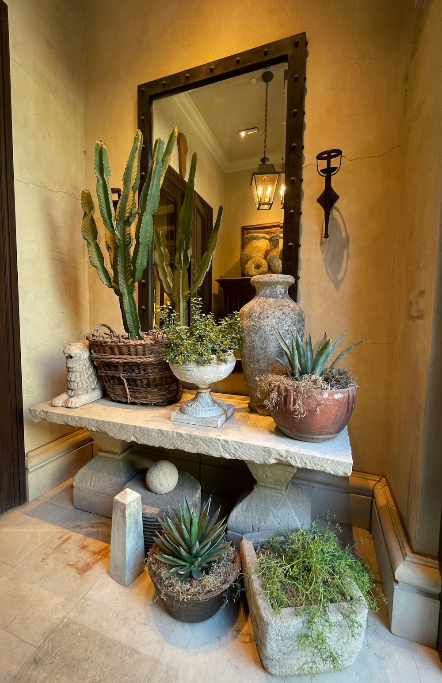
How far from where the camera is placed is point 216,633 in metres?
0.91

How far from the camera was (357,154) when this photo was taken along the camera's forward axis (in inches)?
49.6

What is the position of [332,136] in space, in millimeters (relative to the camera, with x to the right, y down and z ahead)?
(471, -863, 1290)

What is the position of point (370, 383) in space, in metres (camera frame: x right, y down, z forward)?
(0.64, 0.18, 1.31)

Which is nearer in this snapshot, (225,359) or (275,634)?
(275,634)

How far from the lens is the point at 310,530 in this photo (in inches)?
40.6

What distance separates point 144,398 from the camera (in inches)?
52.9

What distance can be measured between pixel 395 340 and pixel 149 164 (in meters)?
1.48

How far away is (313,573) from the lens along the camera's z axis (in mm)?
850

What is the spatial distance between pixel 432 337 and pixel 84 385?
52.8 inches

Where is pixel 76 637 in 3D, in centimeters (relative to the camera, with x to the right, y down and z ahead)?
(-42, 86, 88)

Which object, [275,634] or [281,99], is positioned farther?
[281,99]

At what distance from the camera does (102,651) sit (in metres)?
0.85

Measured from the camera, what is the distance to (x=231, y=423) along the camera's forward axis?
3.77 feet

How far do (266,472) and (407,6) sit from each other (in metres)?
1.86

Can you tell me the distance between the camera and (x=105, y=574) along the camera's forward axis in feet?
3.61

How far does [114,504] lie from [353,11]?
2.10 m

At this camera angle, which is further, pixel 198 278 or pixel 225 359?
pixel 198 278

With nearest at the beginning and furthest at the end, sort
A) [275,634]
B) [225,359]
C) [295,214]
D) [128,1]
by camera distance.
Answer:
[275,634] < [225,359] < [295,214] < [128,1]

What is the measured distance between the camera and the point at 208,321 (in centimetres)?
116

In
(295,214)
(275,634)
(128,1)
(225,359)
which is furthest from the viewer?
(128,1)

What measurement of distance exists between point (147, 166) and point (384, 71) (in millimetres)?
1119

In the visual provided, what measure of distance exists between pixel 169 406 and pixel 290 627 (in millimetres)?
844
